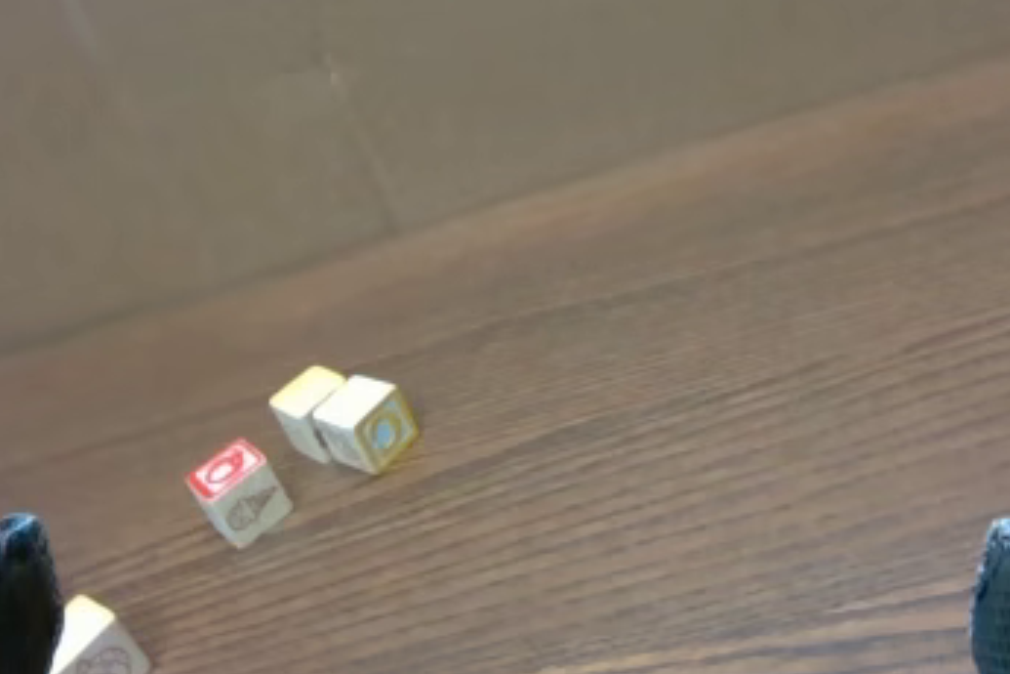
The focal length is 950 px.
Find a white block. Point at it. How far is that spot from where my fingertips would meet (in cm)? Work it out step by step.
Where the fingertips would meet: pixel (507, 570), depth ≈ 9.5 cm
White block: pixel (235, 484), depth ≈ 40.7 cm
Ahead = object depth - fingertip depth = 40.7 - 9.5 = 31.2 cm
Right of the fingertips ≈ -11.7 cm
Down from the fingertips ≈ 7.8 cm
Distance = sqrt(ahead^2 + right^2 + down^2) = sqrt(31.2^2 + (-11.7)^2 + 7.8^2) = 34.2 cm
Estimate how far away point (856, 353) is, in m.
0.39
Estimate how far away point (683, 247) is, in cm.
51.0
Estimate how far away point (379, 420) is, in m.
0.42
